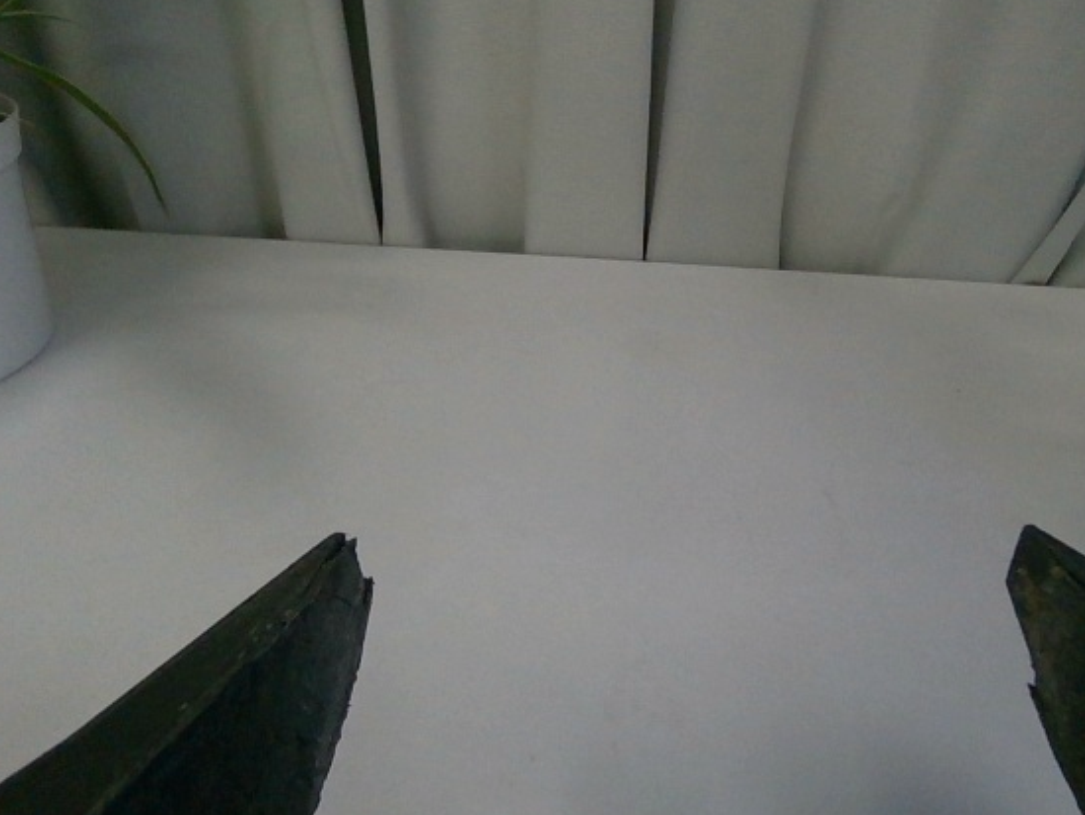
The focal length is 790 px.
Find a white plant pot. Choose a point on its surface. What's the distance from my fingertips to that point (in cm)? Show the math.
Where the fingertips would meet: at (682, 551), depth: about 10.2 cm
White plant pot: at (2, 249), depth: about 41.1 cm
Forward = object depth - fingertip depth = 41.1 - 10.2 = 30.9 cm
Right of the fingertips: about -32.7 cm
Down from the fingertips: about -10.2 cm
Total distance = sqrt(forward^2 + right^2 + down^2) = sqrt(30.9^2 + (-32.7)^2 + (-10.2)^2) = 46.1 cm
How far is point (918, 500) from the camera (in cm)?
41.2
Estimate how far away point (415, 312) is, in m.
0.542
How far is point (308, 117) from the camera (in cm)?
54.6
